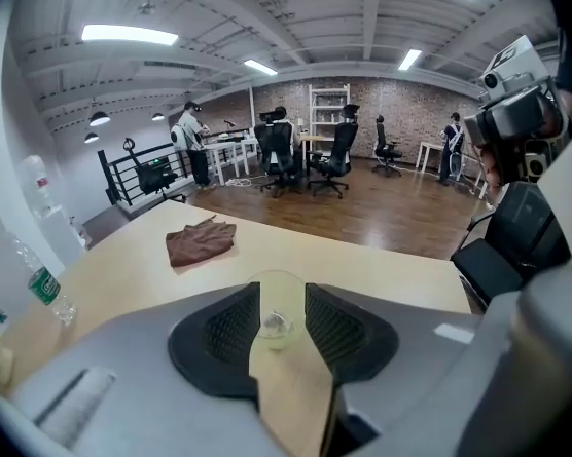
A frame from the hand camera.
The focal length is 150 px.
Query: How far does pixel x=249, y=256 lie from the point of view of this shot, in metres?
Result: 0.331 m
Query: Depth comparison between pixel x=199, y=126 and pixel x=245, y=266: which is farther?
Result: pixel x=199, y=126
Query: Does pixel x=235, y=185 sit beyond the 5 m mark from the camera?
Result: no
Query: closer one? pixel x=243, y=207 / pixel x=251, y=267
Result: pixel x=251, y=267
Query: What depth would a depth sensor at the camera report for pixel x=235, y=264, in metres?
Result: 0.312 m
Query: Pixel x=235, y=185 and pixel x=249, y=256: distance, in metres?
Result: 2.687 m
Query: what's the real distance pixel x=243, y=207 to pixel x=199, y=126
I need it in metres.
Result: 1.526 m
